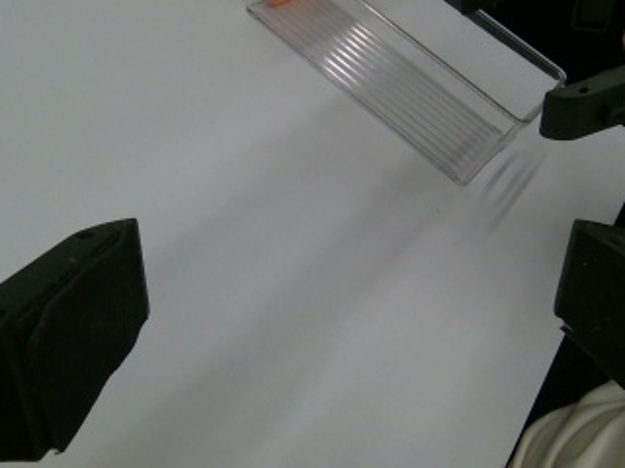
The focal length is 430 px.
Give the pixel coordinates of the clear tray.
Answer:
[409,82]

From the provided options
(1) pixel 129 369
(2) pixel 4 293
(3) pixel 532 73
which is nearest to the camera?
(2) pixel 4 293

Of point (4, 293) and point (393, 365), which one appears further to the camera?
point (393, 365)

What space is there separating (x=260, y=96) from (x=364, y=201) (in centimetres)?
11.7

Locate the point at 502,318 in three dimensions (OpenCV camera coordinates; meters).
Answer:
(0.129, 0.057, 0.281)

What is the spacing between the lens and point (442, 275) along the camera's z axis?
28.7 cm

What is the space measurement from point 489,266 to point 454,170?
0.283ft

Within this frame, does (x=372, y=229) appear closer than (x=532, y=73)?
Yes

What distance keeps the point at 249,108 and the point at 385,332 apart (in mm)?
191

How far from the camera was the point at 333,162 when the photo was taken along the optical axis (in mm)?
314

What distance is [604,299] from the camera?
3.08 inches

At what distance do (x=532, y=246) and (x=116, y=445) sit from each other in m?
0.30

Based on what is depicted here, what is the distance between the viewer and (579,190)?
0.38 m

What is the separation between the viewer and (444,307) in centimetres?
27.4

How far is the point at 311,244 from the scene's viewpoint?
27.3cm

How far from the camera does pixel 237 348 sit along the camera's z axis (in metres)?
0.23

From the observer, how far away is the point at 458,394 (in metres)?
0.25

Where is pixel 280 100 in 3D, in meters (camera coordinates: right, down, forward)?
(-0.025, -0.105, 0.333)
